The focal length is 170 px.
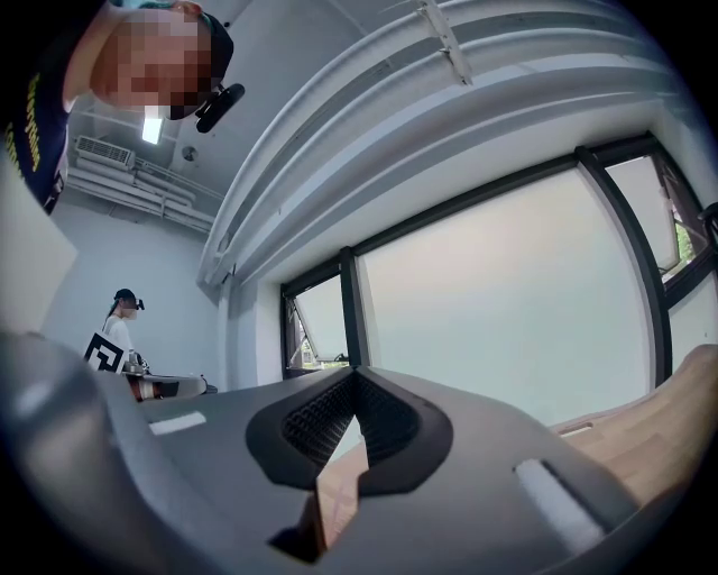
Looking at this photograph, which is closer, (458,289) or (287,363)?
(458,289)

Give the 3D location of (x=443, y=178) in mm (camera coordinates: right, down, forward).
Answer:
(412, -511, 691)

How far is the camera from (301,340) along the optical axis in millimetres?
1651

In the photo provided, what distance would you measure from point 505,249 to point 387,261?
68.2 centimetres

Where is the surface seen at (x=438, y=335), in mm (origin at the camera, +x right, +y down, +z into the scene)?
(416, 269, 818)

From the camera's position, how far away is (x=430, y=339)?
0.838 meters

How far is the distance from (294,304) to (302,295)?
0.457 ft

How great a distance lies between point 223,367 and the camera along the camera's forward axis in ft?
4.793

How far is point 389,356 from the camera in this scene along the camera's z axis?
96.5cm

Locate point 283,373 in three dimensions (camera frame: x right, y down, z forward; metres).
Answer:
(-0.717, 0.857, 1.430)

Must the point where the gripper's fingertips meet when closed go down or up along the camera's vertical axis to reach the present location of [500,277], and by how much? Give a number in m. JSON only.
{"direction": "up", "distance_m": 0.080}

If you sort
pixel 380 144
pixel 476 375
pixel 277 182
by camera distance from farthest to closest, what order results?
pixel 277 182, pixel 380 144, pixel 476 375

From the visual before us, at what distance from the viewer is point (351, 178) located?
914 millimetres

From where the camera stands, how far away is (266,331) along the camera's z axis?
1.444 metres

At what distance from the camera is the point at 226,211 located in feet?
2.962

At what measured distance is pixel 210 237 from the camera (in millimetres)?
1113

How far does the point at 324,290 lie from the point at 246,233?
2.612 ft

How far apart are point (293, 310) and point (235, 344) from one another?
0.936 metres

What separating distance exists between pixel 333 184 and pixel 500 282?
1.064 metres

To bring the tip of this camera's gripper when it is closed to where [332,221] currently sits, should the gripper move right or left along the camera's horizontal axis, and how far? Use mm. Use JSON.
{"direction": "left", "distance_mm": 148}

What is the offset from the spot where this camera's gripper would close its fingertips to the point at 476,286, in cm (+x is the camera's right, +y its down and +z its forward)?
(59.1, -3.7, 63.6)

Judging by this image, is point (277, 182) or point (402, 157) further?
point (277, 182)

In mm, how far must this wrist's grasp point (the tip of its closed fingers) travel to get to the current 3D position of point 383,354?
980

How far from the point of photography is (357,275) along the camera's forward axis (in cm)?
119.2

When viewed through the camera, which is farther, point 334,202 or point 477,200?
point 334,202

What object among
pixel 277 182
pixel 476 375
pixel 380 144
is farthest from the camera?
pixel 277 182

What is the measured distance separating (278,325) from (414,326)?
1.300 metres
